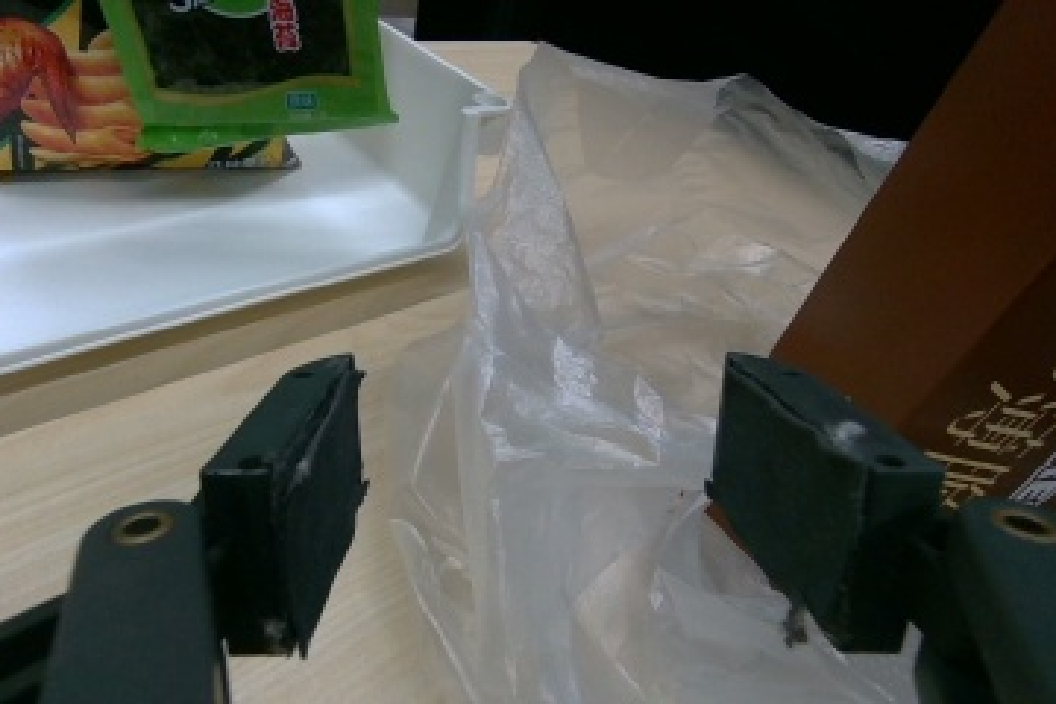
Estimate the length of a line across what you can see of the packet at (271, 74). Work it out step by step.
Real span ≈ 10.5 cm
Endpoints: (127, 74), (382, 74)
Apparent span = 382 − 127 = 255 px
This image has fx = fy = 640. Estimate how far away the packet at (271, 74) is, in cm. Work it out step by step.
Distance from the camera = focal length × real span ÷ apparent span = 640 × 10.5 ÷ 255 = 26.4 cm
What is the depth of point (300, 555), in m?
0.074
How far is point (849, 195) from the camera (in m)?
0.278
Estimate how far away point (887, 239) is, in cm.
14.1
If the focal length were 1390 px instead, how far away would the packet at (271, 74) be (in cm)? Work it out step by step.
Distance from the camera = focal length × real span ÷ apparent span = 1390 × 10.5 ÷ 255 = 57.2 cm
